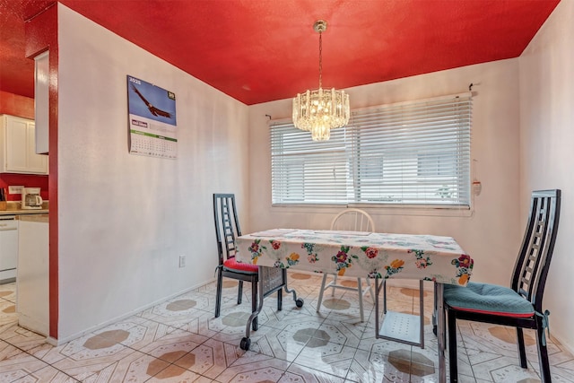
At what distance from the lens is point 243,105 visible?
4047 mm

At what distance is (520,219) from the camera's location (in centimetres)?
269

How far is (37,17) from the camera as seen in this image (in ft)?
6.81

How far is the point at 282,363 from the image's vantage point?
1.73 meters

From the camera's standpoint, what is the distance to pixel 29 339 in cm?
204

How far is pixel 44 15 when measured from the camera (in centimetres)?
204

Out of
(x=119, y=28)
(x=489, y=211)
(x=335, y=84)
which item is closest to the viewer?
(x=119, y=28)

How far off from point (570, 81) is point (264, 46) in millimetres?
2254

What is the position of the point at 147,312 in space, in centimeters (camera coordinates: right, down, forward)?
(-124, 108, 251)

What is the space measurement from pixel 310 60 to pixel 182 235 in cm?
224

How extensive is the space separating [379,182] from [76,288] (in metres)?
3.03

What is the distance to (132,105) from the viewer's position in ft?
8.08

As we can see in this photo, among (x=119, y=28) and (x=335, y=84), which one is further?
(x=335, y=84)

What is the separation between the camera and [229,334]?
211cm

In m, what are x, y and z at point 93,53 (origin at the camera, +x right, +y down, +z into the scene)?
(-1.50, -1.07, 2.19)

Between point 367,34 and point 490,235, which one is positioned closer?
point 367,34

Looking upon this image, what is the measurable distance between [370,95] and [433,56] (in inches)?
31.5

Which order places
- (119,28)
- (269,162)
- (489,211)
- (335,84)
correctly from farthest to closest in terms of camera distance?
(269,162) → (335,84) → (489,211) → (119,28)

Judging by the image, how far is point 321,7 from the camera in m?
2.00

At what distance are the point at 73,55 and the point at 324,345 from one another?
2.75 m

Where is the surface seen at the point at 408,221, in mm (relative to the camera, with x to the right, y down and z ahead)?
(1360, 331, 3146)

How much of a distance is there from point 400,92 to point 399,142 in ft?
1.87

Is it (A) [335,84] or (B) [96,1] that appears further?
(A) [335,84]
